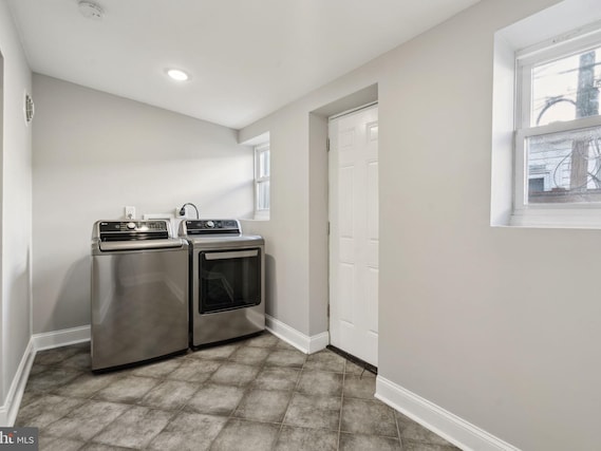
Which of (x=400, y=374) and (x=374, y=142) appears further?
(x=374, y=142)

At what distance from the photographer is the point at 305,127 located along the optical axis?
2511 millimetres

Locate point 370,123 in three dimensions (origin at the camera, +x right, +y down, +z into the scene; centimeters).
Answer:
(53, -78, 221)

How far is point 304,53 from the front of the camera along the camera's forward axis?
194 cm

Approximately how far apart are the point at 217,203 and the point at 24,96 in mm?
1800

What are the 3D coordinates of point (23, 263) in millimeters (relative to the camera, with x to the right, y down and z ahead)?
(-2059, 282, 2174)

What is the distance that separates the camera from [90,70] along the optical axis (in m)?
2.39

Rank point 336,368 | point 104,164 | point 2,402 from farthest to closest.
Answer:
point 104,164 > point 336,368 > point 2,402

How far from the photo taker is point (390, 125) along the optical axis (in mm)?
1824

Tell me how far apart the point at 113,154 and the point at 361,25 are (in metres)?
2.53

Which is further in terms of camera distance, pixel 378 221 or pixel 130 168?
pixel 130 168

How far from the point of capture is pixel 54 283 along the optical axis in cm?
262

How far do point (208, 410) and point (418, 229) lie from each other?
1646mm

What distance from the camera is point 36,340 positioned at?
2538 mm

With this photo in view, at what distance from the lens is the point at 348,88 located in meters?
2.13

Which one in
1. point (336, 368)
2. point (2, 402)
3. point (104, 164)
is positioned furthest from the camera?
point (104, 164)

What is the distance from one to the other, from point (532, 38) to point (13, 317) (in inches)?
128

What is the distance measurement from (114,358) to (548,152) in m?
2.96

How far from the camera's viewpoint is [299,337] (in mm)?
2579

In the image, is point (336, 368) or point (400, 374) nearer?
point (400, 374)

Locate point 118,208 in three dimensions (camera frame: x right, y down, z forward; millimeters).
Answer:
(-1792, -168, 2875)

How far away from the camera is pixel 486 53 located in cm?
138

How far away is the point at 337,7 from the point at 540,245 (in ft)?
4.93
